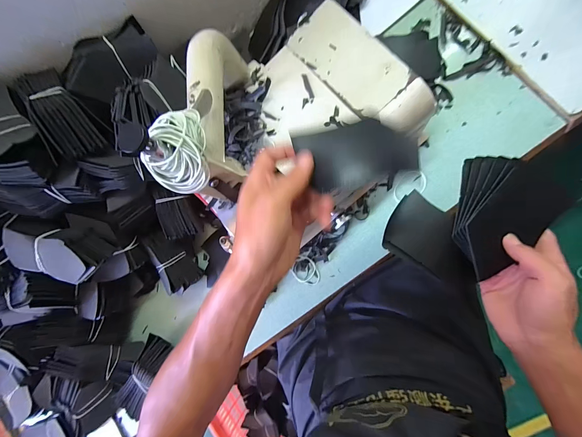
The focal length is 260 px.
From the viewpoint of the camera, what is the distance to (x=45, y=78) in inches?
15.75

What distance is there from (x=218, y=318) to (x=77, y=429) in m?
0.60

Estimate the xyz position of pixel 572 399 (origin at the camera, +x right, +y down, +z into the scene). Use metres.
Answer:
(0.267, 0.172, 0.251)

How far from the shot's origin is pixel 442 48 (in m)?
0.49

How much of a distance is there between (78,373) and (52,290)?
16.9 cm

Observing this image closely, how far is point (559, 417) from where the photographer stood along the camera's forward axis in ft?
0.87

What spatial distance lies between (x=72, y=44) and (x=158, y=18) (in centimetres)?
13.9

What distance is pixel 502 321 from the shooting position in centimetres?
29.0

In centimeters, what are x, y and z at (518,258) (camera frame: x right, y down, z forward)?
(23.9, 4.2, 27.7)

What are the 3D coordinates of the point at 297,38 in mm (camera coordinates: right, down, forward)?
(9, -270, 398)

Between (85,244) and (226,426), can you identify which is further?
(226,426)

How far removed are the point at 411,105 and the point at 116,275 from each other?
568 millimetres

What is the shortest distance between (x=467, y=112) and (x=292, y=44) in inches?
13.06

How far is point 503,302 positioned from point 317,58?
1.305 feet

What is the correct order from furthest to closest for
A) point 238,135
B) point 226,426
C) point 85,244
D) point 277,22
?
1. point 226,426
2. point 277,22
3. point 85,244
4. point 238,135

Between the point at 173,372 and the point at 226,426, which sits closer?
the point at 173,372

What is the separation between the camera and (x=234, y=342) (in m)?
0.27

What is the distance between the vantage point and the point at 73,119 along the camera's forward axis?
1.234 feet

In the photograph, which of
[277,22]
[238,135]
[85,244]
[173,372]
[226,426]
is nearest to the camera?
[173,372]

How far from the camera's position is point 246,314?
25.4 centimetres

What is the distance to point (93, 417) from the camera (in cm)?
55.8

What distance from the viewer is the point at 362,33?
1.237 ft

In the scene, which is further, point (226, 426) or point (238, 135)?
point (226, 426)
